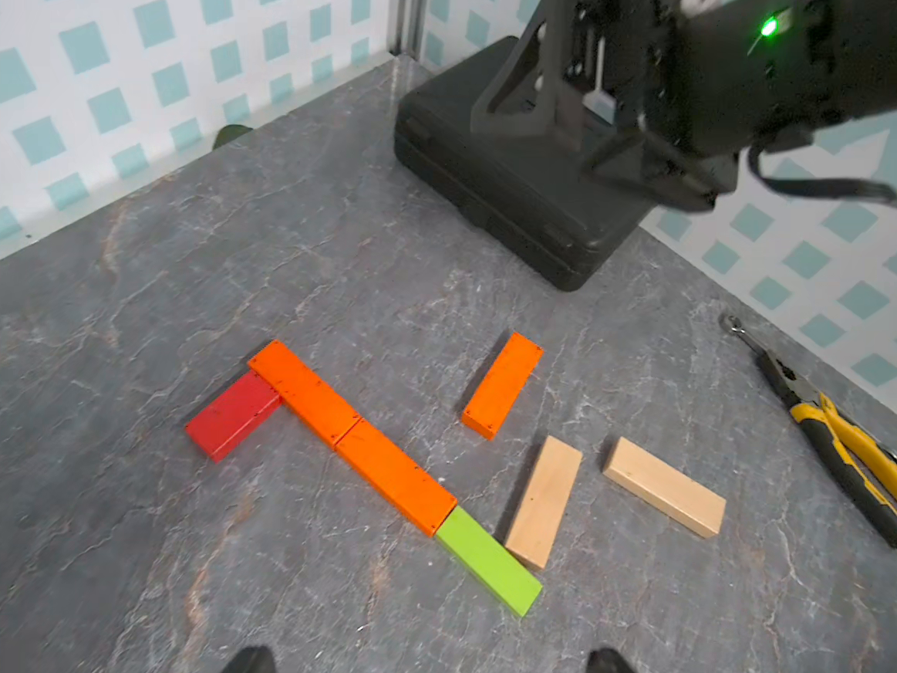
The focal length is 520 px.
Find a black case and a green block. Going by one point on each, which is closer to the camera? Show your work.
Black case: pixel (561, 220), depth ≈ 44.2 cm
Green block: pixel (463, 536), depth ≈ 34.8 cm
Depths: 34.8 < 44.2
Closer to the camera: green block
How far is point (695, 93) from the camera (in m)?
0.23
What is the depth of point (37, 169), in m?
0.43
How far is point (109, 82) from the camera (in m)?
0.44
